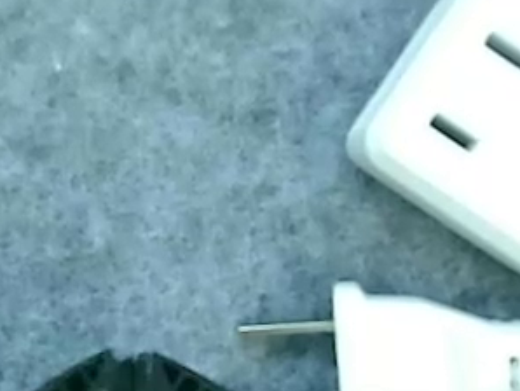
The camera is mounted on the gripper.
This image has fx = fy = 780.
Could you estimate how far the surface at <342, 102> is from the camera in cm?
About 12.0cm

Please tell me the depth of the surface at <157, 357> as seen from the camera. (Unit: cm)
About 11.5cm

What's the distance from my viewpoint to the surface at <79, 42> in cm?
About 11.9cm

